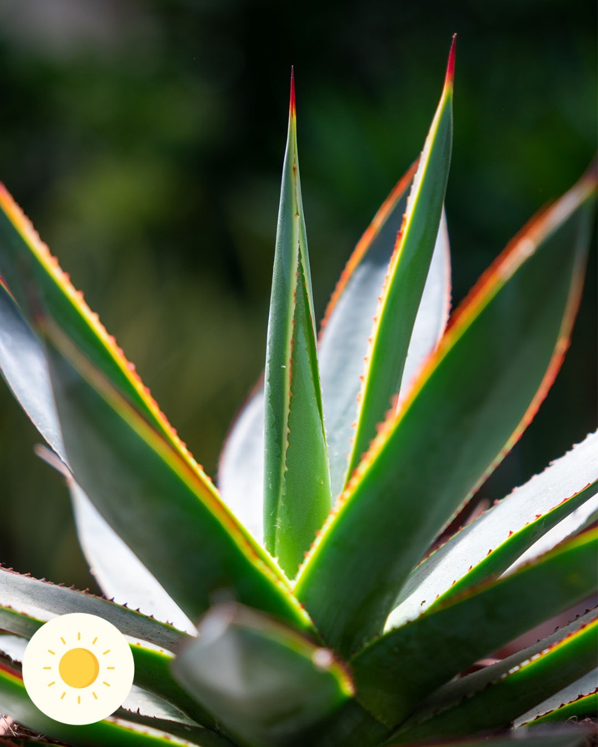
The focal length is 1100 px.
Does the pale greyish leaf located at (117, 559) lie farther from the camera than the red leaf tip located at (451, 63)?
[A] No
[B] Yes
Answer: [B]
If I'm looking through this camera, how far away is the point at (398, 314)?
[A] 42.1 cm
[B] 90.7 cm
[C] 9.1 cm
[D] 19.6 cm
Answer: [A]
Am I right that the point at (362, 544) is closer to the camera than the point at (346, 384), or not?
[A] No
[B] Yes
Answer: [B]
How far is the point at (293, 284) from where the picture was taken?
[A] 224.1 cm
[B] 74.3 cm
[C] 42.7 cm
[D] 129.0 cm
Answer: [C]
